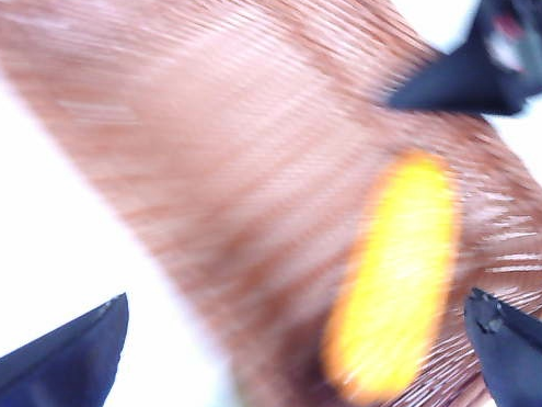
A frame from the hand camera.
The point at [458, 63] has a depth from the camera of 25 centimeters.
The point at [265, 0] has a depth from the camera of 34 centimeters.
The point at [486, 300] has a depth from the camera of 10 centimeters.
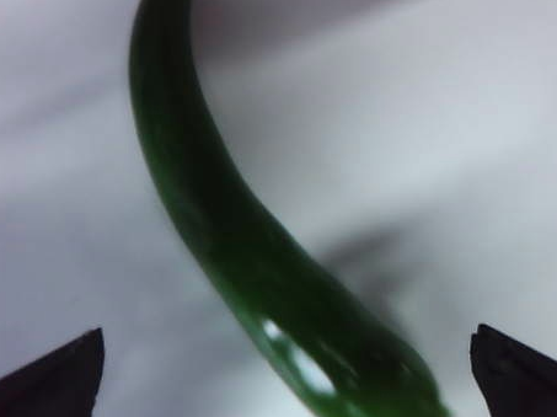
The cucumber at [245, 233] has a depth from the camera of 14 centimeters.
The point at [456, 95] has a depth from the camera of 18 centimeters.
The point at [119, 37] has a depth from the camera of 18 centimeters.
